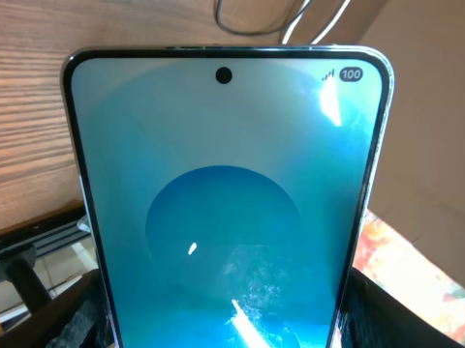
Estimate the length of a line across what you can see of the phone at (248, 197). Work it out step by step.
Actual size ~ 7.0 cm
Edge pixels: (84, 197), (367, 197)
Size in pixels = 367 - 84 = 283 px
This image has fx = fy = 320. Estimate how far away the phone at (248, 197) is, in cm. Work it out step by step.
Distance from the camera = focal length * actual size / size in pixels = 320 * 7.0 / 283 = 7.9 cm
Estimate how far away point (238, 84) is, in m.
0.068
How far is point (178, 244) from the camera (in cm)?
8.4
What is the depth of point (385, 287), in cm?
233.5
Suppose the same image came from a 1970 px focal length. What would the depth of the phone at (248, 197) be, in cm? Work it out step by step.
Distance from the camera = focal length * actual size / size in pixels = 1970 * 7.0 / 283 = 48.7 cm
